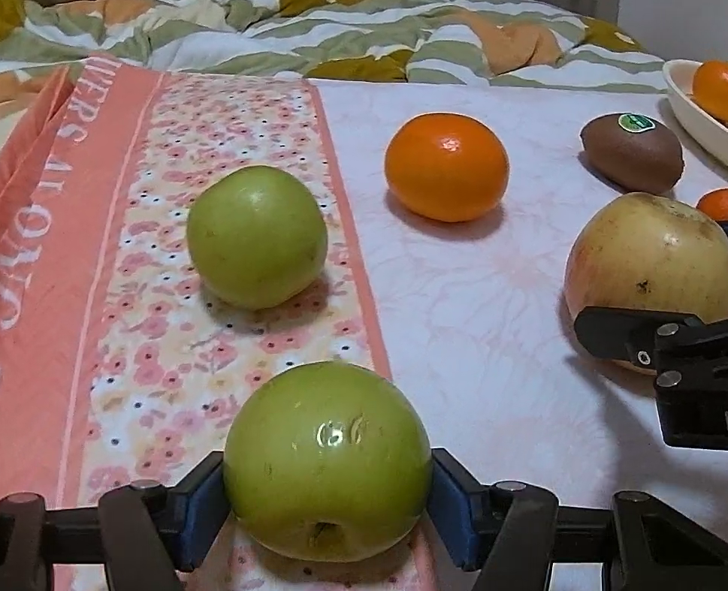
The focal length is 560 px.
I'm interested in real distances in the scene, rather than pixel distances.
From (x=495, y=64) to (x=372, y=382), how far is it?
854mm

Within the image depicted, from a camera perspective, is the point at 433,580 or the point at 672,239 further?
the point at 672,239

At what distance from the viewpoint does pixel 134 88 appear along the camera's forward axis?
1.188 feet

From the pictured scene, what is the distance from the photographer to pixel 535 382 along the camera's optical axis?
0.20m

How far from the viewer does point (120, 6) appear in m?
0.89

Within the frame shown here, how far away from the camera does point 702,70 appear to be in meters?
0.38

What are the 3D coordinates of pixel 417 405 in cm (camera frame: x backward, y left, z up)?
(-19.0, -1.8, -3.7)

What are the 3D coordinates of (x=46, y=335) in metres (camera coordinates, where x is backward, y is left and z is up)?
(-0.198, 0.126, -0.014)

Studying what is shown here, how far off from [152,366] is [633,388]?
182 millimetres

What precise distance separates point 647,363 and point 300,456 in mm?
109

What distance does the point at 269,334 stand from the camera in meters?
0.21

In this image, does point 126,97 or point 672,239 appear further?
point 126,97

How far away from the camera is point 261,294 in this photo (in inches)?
7.78

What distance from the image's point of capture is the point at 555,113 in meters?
0.36

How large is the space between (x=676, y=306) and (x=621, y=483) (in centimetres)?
6.3

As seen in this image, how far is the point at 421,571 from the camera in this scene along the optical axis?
0.15 metres

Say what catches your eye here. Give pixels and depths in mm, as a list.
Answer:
- large yellowish apple [648,263]: 176 mm
- pink floral cloth [43,278]: 220 mm
- round green apple [327,462]: 118 mm

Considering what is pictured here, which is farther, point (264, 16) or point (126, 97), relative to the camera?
point (264, 16)
